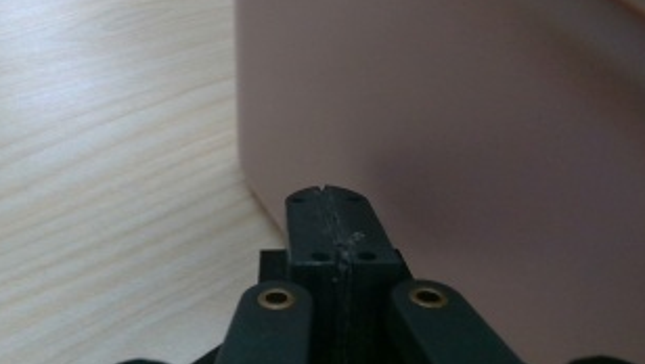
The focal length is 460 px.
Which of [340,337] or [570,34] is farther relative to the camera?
[340,337]

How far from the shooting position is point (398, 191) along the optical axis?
0.314 ft

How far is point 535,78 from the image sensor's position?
0.213ft

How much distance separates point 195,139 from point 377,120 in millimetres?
118

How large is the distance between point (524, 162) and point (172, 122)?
15.7cm

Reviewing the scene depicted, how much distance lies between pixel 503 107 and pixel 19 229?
0.16m

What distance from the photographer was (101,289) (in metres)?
0.15

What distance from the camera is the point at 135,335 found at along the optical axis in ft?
0.46

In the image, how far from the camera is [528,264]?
79 millimetres

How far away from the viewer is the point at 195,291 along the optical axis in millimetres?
151

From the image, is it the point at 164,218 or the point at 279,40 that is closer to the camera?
the point at 279,40

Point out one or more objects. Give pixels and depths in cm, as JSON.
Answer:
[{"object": "pink wall", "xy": [522, 99], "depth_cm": 6.8}]

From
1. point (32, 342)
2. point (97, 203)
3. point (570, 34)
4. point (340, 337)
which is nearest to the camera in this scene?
point (570, 34)

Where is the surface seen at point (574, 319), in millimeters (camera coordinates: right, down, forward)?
(41, 22, 76)

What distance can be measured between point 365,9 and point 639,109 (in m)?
0.04

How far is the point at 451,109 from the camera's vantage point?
78mm

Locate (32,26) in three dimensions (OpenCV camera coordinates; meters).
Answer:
(-0.146, -0.079, 0.218)

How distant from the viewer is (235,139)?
193 mm
